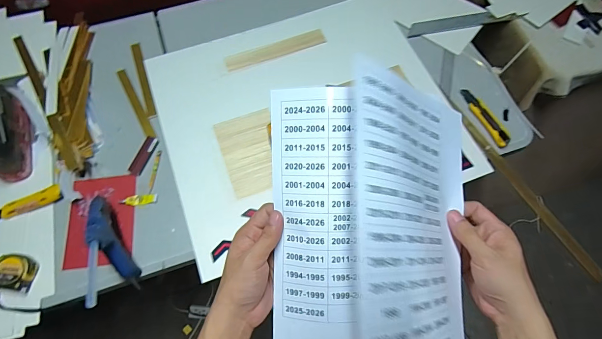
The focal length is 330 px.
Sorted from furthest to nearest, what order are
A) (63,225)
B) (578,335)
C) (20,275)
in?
(578,335)
(63,225)
(20,275)

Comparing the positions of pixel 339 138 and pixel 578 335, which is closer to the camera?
pixel 339 138

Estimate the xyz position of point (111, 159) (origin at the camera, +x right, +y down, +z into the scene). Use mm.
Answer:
(-442, -22, 758)

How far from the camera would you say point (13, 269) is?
606 mm

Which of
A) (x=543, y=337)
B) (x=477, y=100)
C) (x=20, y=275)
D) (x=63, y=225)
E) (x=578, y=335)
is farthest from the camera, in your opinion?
(x=578, y=335)

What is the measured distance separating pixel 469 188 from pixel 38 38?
157.3cm

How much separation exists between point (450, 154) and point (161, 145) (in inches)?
24.20

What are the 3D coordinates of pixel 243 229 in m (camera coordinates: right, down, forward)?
(-0.066, 0.068, 0.374)

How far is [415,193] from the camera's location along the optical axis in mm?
331

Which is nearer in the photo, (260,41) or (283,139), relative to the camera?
(283,139)

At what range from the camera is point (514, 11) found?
93.4cm

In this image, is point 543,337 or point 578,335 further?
point 578,335

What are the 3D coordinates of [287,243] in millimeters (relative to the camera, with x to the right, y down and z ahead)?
(-15, 82, 366)

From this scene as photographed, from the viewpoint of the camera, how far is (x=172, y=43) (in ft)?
2.909

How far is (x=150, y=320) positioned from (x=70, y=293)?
2.243ft

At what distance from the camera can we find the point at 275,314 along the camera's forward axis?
373 mm

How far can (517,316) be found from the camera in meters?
0.344

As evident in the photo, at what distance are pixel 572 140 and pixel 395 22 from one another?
0.992 metres

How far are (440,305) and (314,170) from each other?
0.186m

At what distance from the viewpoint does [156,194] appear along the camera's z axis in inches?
28.23

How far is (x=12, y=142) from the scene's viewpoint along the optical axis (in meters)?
0.699

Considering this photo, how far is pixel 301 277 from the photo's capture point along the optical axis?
1.183ft
